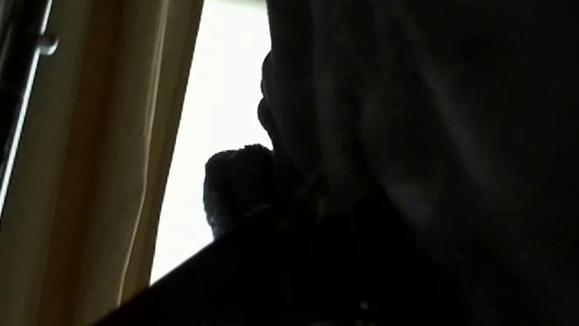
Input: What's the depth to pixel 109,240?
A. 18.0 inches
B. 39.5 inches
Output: B. 39.5 inches
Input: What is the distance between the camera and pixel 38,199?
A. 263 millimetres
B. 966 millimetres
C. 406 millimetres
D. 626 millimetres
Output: B. 966 millimetres
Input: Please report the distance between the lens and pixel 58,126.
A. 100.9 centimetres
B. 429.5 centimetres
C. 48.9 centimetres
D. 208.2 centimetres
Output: A. 100.9 centimetres
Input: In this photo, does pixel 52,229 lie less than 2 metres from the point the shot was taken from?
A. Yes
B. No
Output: A. Yes
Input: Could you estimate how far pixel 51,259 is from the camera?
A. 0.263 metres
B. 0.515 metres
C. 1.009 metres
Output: C. 1.009 metres
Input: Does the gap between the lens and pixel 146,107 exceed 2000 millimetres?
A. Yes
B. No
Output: B. No
